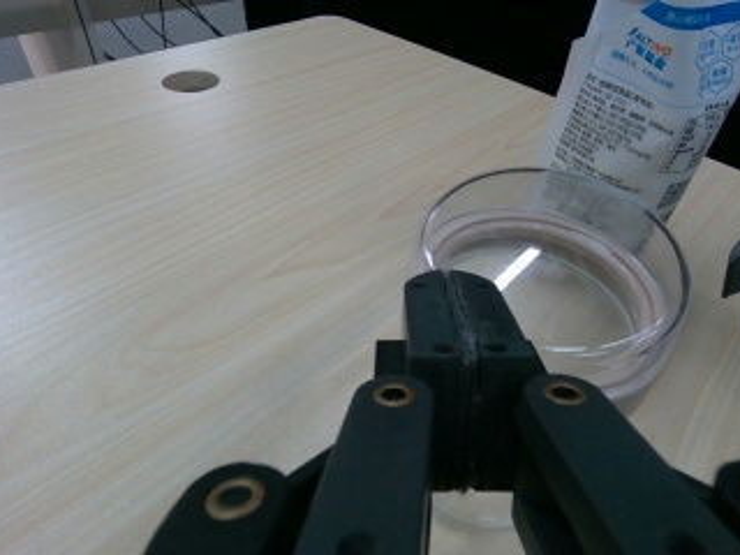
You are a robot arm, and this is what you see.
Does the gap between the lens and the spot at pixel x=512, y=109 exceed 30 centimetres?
Yes.

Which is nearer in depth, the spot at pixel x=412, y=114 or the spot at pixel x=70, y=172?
The spot at pixel x=70, y=172.

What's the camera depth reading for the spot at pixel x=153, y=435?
Around 21.1 centimetres.

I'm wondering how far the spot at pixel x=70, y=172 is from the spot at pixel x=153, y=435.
Around 22.0 centimetres.

